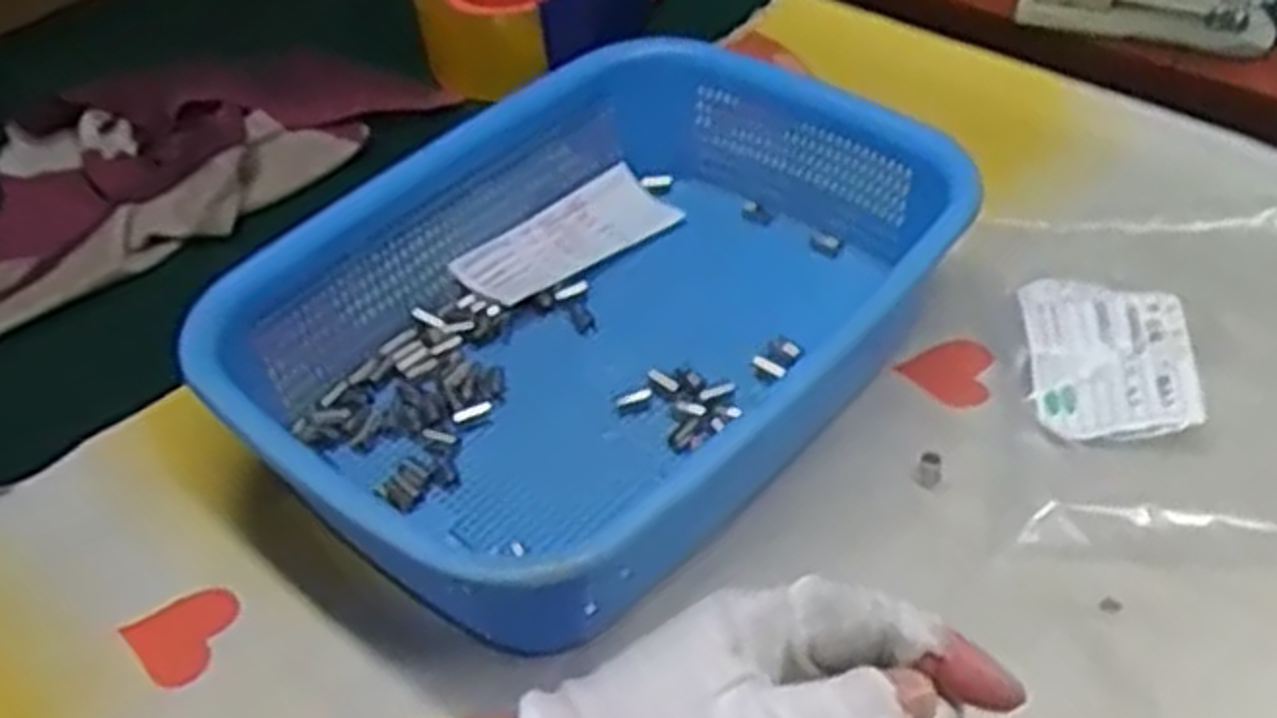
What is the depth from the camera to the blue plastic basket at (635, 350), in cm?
51.2
